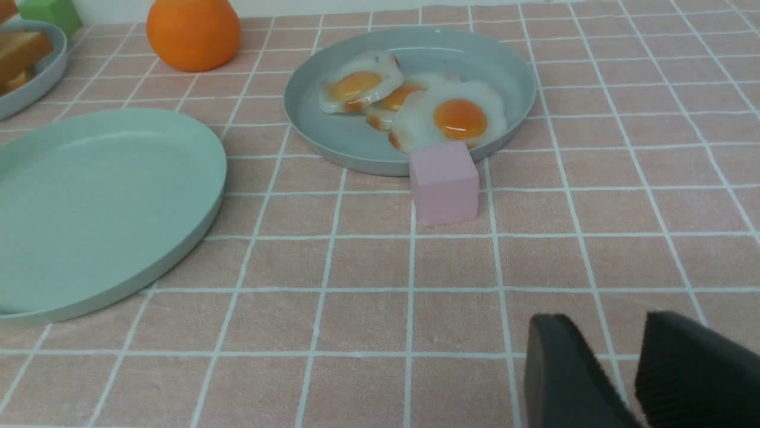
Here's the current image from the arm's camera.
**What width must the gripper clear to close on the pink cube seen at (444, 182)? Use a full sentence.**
The span of the pink cube seen at (444, 182) from edge to edge is 3.8 cm.

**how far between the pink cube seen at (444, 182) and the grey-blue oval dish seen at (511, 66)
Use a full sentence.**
The real-world distance between the pink cube seen at (444, 182) and the grey-blue oval dish seen at (511, 66) is approximately 17.4 cm.

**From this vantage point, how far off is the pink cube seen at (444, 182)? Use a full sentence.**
The pink cube seen at (444, 182) has a depth from the camera of 29.9 cm.

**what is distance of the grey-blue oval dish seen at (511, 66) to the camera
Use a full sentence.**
Measured from the camera, the grey-blue oval dish seen at (511, 66) is 42.5 cm away.

